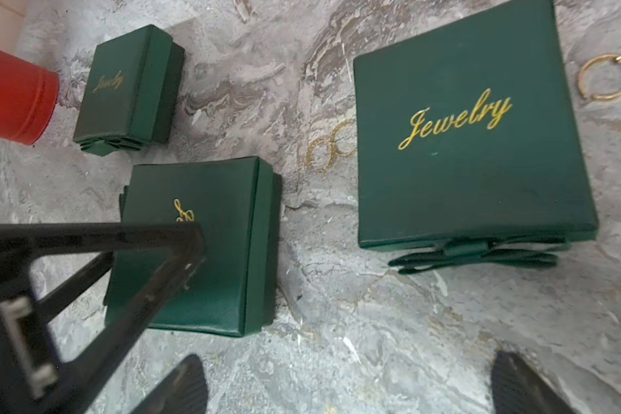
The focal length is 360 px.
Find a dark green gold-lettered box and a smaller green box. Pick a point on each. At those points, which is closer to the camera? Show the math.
Dark green gold-lettered box: pixel (474, 173), depth ≈ 13.6 cm
Smaller green box: pixel (138, 62), depth ≈ 27.8 cm
Comparison: 13.6 < 27.8
Answer: dark green gold-lettered box
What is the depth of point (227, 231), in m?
0.19
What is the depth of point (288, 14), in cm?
26.2
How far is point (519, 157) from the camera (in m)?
0.13
